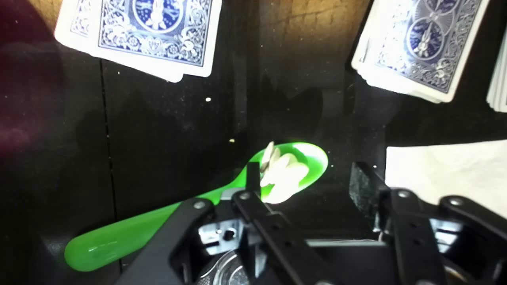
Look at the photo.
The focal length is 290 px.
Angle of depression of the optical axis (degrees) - 78 degrees
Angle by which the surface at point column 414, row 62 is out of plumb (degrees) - 87 degrees
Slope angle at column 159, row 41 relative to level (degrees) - 1 degree
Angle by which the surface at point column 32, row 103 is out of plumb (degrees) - 90 degrees
